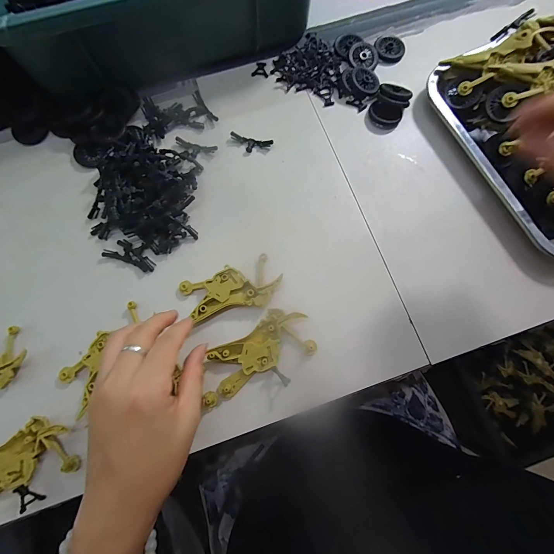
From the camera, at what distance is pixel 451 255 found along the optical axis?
0.314 metres

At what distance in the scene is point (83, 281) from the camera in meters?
0.310

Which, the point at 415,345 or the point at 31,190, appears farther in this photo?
the point at 31,190

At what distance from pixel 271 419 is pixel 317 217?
209 millimetres

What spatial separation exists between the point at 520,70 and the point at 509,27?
6.8 centimetres

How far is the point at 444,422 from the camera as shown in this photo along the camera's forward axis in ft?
1.522

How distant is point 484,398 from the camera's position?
0.746 metres

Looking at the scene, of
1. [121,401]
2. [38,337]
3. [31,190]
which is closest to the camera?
[121,401]

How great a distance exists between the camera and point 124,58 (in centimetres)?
33.8

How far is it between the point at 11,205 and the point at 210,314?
0.828ft

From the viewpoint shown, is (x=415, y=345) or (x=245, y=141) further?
(x=245, y=141)

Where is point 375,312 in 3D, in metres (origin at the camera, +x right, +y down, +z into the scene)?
(0.101, 0.036, 0.308)

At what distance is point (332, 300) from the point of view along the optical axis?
312 millimetres

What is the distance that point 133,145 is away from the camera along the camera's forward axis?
324 mm

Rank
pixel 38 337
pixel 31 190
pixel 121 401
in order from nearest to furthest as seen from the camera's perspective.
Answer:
pixel 121 401, pixel 38 337, pixel 31 190

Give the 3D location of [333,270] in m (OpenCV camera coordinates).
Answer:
(0.060, -0.007, 0.318)

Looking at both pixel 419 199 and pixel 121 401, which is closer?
pixel 121 401

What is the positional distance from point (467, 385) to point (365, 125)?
67.0cm

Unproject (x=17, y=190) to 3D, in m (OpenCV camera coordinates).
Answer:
(-0.282, -0.094, 0.330)

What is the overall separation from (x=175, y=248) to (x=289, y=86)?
0.240m

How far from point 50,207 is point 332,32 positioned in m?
0.396

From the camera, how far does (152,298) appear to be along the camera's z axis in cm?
30.1

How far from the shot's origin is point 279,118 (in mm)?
355
